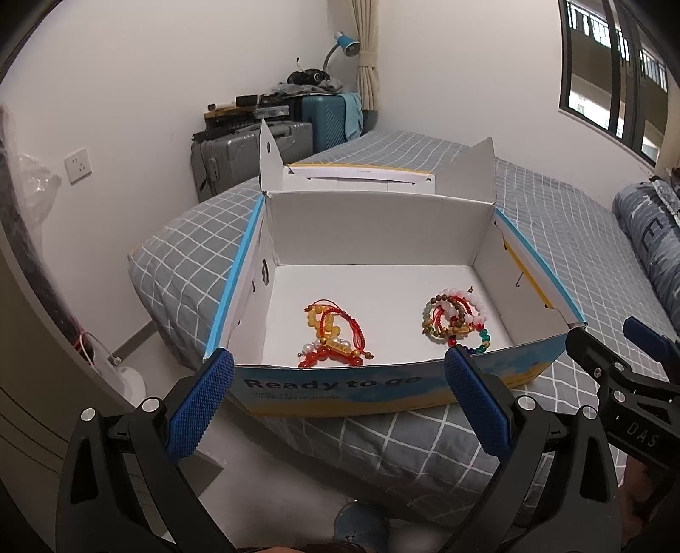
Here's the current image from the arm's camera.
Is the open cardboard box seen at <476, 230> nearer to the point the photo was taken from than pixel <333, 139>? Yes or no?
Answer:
yes
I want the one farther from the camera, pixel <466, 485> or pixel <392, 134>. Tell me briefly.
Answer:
Of pixel <466, 485> and pixel <392, 134>, the one with the larger depth is pixel <392, 134>.
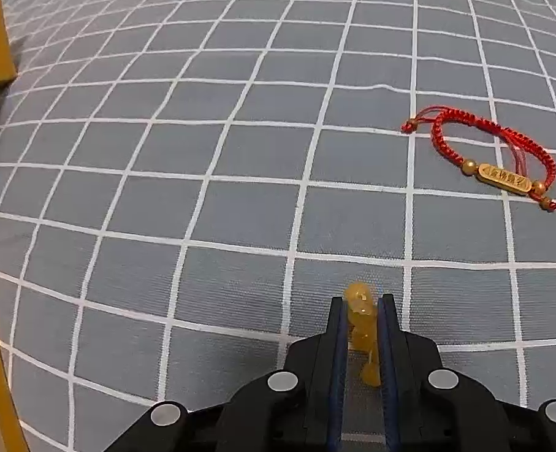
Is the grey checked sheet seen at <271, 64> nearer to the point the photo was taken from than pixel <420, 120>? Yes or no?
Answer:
no
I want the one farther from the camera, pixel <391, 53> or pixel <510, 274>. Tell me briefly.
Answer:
Of pixel <391, 53> and pixel <510, 274>, the one with the larger depth is pixel <391, 53>.
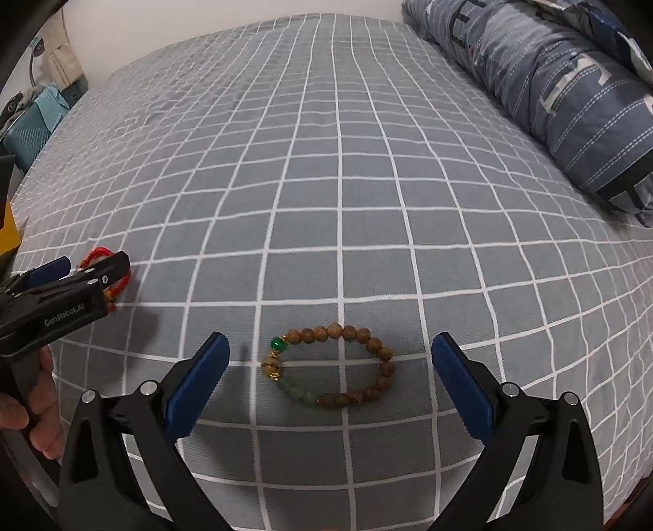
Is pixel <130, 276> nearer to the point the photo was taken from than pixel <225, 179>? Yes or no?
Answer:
yes
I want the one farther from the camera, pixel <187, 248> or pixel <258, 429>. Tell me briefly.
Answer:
Of pixel <187, 248> and pixel <258, 429>, the one with the larger depth is pixel <187, 248>.
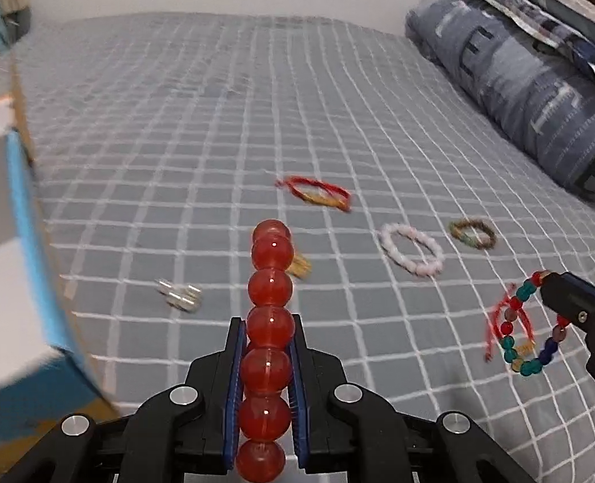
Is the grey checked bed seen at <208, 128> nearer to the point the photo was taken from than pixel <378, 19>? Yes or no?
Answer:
yes
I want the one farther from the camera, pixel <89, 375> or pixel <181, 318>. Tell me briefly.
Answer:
Of pixel <89, 375> and pixel <181, 318>, the one with the larger depth is pixel <181, 318>.
